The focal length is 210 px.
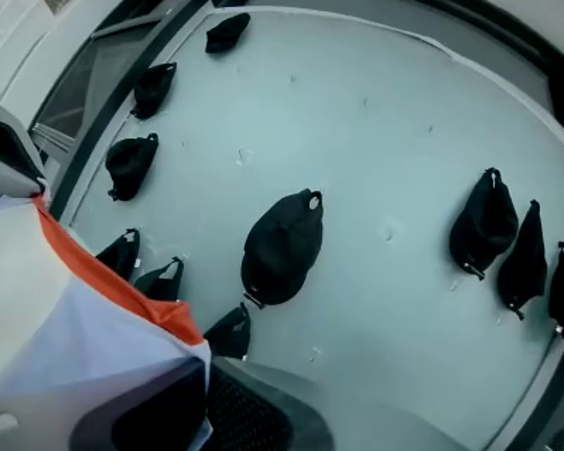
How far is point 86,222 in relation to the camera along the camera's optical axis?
586 mm

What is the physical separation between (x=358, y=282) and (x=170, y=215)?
1.645ft

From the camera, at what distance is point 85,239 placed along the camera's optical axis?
1.873ft

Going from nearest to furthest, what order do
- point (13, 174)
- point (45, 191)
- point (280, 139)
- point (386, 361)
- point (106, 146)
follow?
point (13, 174) < point (45, 191) < point (386, 361) < point (280, 139) < point (106, 146)

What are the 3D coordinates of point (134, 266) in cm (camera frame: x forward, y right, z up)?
(51.4, -41.7, -11.5)

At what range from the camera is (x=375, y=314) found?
1.471ft

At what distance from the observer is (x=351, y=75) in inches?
23.13

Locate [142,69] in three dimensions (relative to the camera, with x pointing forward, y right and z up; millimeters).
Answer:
(642, -488, 642)

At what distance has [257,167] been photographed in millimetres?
550

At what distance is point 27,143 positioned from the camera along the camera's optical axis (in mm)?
119

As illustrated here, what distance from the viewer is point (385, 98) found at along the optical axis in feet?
1.837

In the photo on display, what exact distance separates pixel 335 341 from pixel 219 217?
0.396 meters

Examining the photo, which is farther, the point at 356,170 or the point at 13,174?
the point at 356,170

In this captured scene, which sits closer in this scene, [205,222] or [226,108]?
[205,222]

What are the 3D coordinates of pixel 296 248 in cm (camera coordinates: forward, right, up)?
(38.4, 2.5, -3.9)

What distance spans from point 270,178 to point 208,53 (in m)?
0.586

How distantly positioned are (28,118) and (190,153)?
1380mm

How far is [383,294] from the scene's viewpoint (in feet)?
1.498

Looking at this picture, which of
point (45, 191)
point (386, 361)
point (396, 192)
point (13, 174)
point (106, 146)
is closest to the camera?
point (13, 174)

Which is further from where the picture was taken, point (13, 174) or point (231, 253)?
point (231, 253)

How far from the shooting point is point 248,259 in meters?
0.456

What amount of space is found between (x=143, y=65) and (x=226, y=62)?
342 mm

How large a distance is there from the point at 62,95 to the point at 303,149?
1.588m
